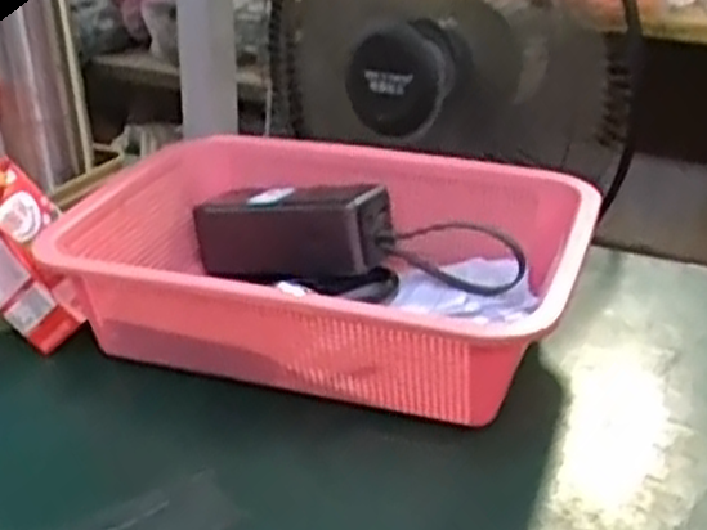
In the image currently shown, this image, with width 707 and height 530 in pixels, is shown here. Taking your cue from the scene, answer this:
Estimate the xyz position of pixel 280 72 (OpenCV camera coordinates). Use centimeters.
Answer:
(-7.7, -20.1, 105.6)

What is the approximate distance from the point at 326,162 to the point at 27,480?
1.007 feet

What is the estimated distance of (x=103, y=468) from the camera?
20.48 inches

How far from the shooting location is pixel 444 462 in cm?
52.2

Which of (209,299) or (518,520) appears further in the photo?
(209,299)

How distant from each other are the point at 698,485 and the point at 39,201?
414mm

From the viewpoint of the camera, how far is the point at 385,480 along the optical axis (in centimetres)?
50.2

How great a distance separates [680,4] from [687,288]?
0.737 meters

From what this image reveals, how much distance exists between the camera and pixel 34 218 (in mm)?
615

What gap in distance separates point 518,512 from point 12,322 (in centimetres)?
31.9

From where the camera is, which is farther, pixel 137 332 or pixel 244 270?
pixel 244 270

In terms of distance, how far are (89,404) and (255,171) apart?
220mm

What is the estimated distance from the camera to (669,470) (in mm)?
514

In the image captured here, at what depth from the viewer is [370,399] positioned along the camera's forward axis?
0.544m

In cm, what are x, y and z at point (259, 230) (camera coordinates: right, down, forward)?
(-5.9, -2.1, 63.4)

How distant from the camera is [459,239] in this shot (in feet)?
2.247

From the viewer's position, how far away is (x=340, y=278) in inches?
24.55

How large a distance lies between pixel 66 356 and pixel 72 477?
108 millimetres

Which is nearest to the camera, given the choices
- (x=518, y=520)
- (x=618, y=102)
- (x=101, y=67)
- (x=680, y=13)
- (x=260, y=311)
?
(x=518, y=520)

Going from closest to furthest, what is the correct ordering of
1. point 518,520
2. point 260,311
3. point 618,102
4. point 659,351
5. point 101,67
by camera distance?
1. point 518,520
2. point 260,311
3. point 659,351
4. point 618,102
5. point 101,67

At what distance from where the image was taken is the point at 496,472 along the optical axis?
20.29 inches

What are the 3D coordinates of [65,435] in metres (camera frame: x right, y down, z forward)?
(-0.155, 0.092, 0.542)

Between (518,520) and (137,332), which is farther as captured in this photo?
(137,332)
